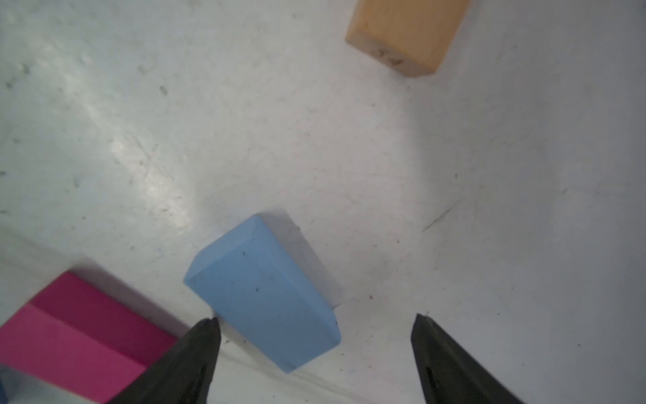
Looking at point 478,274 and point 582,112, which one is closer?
point 582,112

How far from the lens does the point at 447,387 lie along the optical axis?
7.5 cm

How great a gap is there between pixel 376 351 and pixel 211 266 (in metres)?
0.100

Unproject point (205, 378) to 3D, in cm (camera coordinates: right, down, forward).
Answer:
(-4.4, 6.5, 8.9)

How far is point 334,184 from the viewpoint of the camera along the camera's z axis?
84 millimetres

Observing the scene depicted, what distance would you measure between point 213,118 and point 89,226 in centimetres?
5.5

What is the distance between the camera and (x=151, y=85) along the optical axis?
0.064 m

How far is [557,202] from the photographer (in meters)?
0.103

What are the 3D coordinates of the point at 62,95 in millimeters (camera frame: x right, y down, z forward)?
(-70, -27, 62)

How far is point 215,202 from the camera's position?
0.261 ft

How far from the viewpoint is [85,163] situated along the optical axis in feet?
0.226

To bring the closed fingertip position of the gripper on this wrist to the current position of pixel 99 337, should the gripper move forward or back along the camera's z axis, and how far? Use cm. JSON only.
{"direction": "back", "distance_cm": 1.8}

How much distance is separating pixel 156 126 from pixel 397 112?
7.7 cm

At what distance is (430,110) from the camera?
0.079 metres

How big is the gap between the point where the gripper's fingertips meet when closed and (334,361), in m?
0.039

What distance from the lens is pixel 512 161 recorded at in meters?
0.092

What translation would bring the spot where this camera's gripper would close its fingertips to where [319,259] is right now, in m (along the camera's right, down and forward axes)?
(0.000, -0.028, 0.000)

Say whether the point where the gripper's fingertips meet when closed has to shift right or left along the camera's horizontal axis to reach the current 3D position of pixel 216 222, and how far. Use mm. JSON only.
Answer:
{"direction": "left", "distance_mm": 37}

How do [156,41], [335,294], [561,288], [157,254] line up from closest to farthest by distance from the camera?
[156,41]
[157,254]
[335,294]
[561,288]

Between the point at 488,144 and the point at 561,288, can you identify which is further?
the point at 561,288

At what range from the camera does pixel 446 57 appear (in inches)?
2.88

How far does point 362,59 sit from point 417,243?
2.84 inches

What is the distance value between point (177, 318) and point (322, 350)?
0.063 m

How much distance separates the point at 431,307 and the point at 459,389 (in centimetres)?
5.1

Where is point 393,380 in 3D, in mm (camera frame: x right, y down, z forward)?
(45, 99, 135)

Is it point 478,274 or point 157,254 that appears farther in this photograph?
point 478,274

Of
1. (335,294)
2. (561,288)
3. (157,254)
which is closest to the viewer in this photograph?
(157,254)
